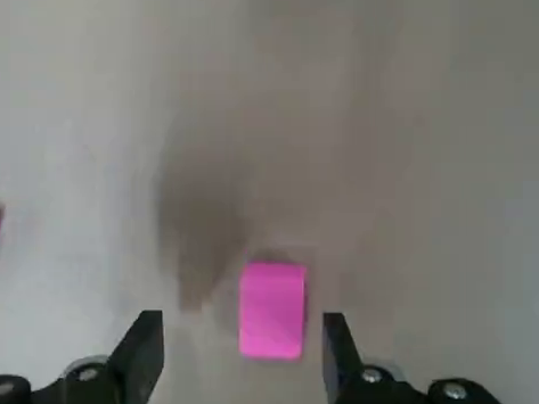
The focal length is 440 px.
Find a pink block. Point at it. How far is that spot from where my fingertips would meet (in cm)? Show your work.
Where the fingertips would meet: at (244, 330), depth: about 15.6 cm
Pink block: at (271, 286), depth: about 15.2 cm
Ahead = object depth - fingertip depth = 15.2 - 15.6 = -0.4 cm
Right of the fingertips: about 1.0 cm
Down from the fingertips: about -1.7 cm
Total distance = sqrt(ahead^2 + right^2 + down^2) = sqrt((-0.4)^2 + 1.0^2 + (-1.7)^2) = 2.0 cm
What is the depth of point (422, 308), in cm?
16.6
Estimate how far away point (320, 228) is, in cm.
16.2
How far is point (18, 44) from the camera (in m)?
0.154
